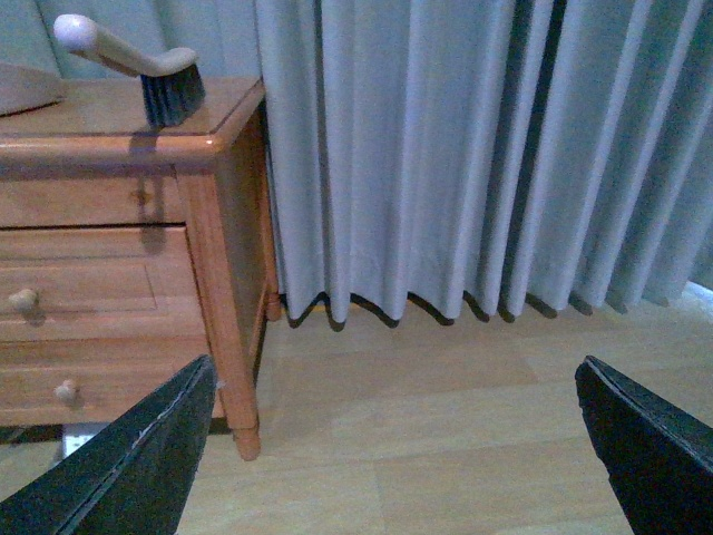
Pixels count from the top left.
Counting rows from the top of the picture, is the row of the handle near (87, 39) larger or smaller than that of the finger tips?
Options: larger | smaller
smaller
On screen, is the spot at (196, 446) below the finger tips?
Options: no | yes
yes
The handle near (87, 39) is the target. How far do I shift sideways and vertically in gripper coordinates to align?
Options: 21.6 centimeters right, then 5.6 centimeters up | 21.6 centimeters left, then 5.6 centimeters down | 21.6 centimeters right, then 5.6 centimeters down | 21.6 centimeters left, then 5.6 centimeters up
21.6 centimeters left, then 5.6 centimeters up
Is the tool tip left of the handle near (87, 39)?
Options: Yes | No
No
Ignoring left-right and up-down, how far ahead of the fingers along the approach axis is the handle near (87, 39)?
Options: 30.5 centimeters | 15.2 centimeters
30.5 centimeters
